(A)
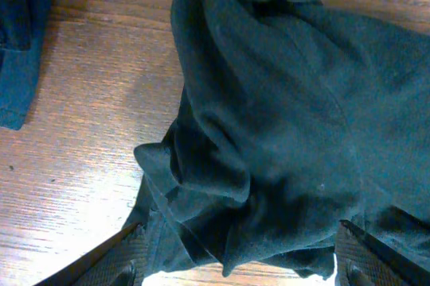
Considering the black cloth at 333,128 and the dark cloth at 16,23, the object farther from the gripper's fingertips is the dark cloth.
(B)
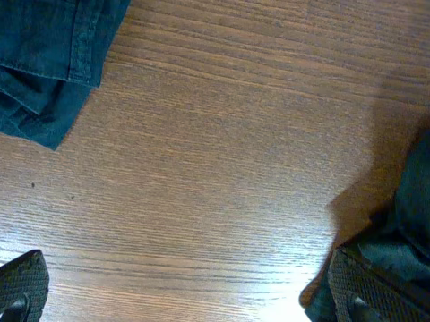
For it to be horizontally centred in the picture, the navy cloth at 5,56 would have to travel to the right.
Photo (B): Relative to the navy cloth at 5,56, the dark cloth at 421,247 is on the right in the image.
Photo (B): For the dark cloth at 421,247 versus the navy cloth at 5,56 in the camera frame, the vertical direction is down.
